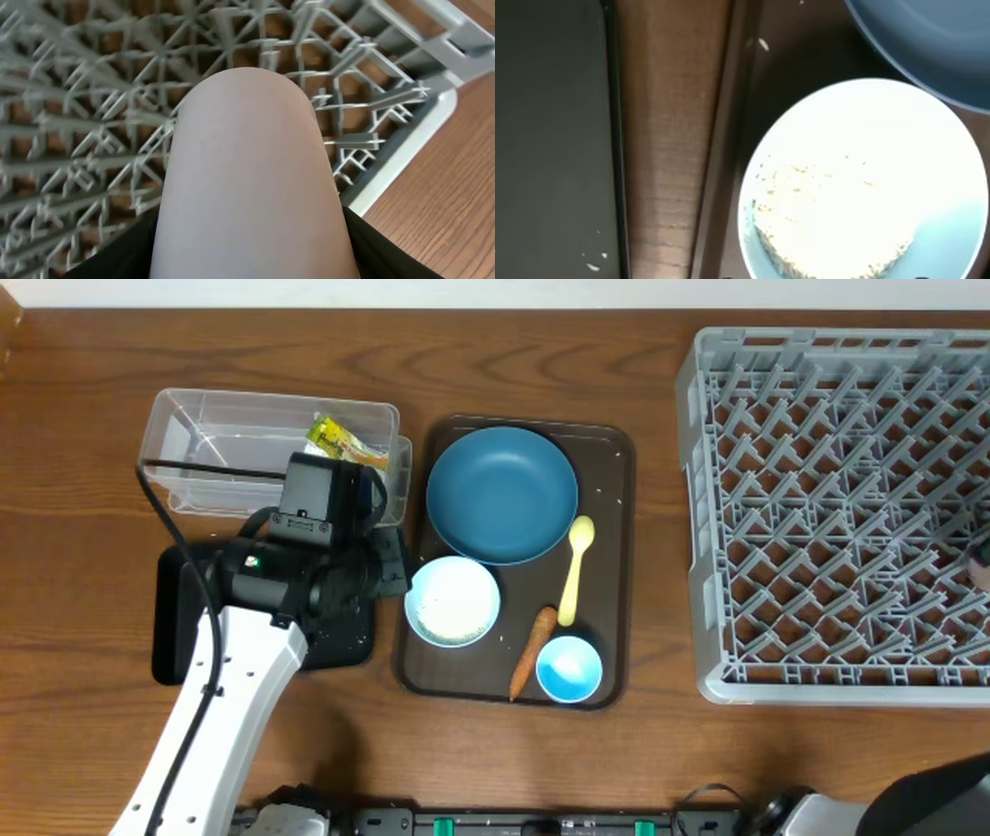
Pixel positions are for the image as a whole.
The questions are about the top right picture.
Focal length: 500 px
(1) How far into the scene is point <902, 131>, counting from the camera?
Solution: about 9.5 in
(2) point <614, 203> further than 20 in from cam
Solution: nope
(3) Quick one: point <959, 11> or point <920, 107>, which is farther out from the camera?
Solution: point <959, 11>
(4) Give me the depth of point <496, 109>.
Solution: about 9.5 in
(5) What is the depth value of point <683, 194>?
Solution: about 10.1 in
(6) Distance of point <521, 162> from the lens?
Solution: about 9.6 in
